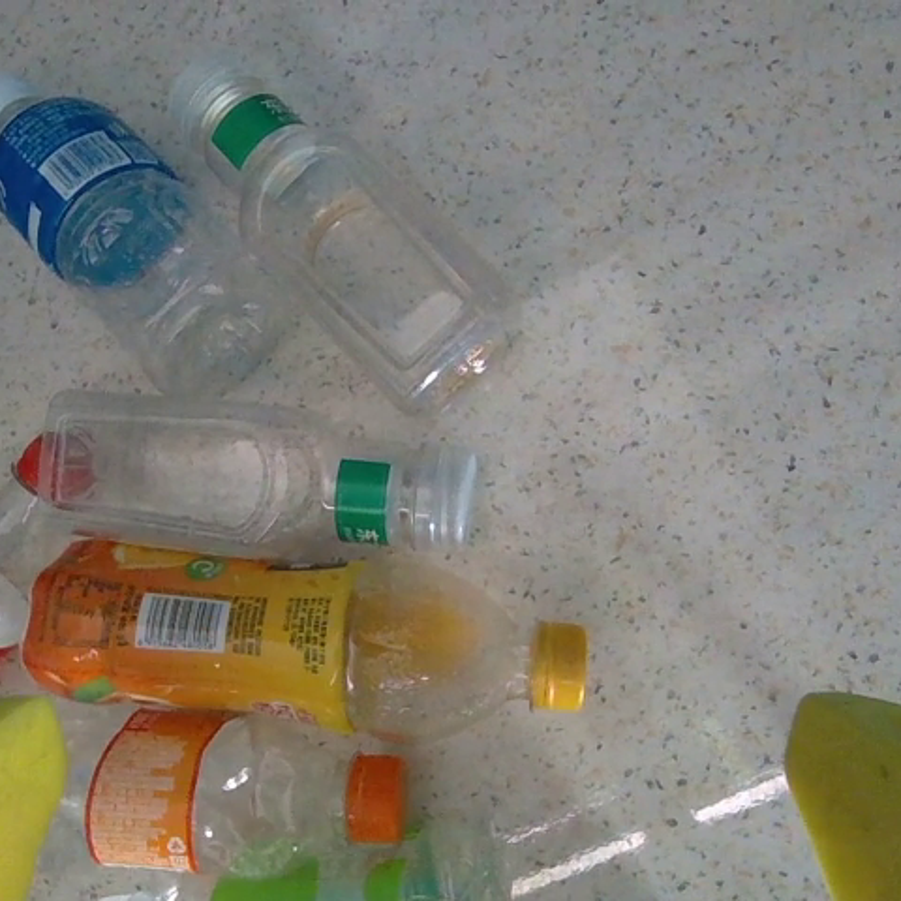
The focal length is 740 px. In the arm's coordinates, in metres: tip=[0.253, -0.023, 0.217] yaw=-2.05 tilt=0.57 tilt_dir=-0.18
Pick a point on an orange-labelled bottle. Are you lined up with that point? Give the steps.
Orange-labelled bottle: at (241, 648)
Going straight down, the gripper lands at: (517, 587)
Gap right in the image: about -0.092 m
Gap up in the image: about -0.018 m
Image right, in the arm's axes = (cos(yaw), sin(yaw)) = (cos(-2.05), sin(-2.05)) = (-0.461, -0.887)
Image up, in the arm's axes = (-sin(yaw), cos(yaw)) = (0.887, -0.461)
Move = gap right * image right + gap up * image up = -0.092 * (-0.461, -0.887) + (-0.018) * (0.887, -0.461) = (0.026, 0.090) m
Target = tip + move = (0.253, -0.023) + (0.026, 0.090) = (0.279, 0.067) m
Distance to move = sqrt(0.026^2 + 0.090^2) = 0.094 m
Lined up (within 0.02 m)? 0.094 >= 0.02, so no
